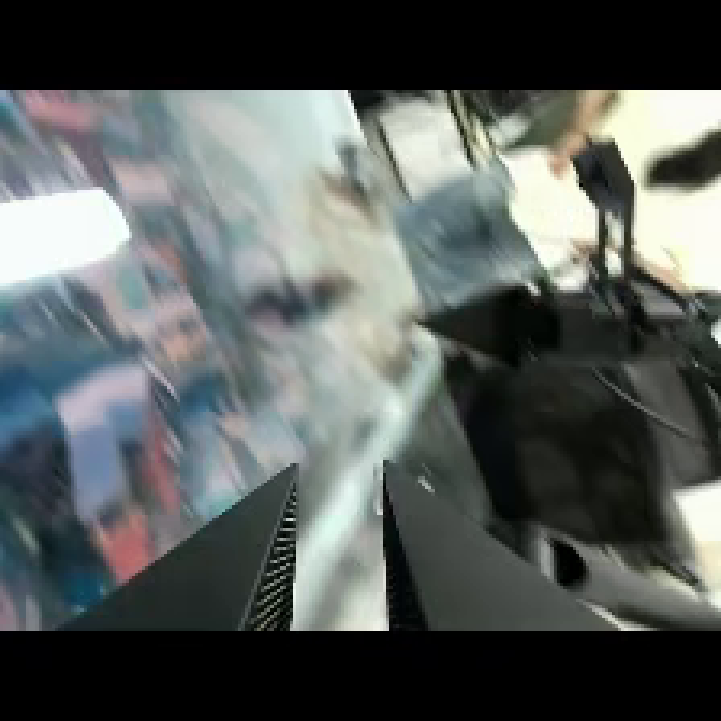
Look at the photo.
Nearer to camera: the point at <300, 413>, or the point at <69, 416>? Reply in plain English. Going with the point at <69, 416>.
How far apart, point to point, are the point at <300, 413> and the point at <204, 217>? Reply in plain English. ~0.202 m
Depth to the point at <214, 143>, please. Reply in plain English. 0.638 m from the camera.
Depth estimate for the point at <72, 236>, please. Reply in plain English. Its depth is about 0.434 m.
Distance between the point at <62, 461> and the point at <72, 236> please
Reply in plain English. Just about 0.132 m.
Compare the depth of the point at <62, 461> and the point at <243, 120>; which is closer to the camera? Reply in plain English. The point at <62, 461> is nearer.
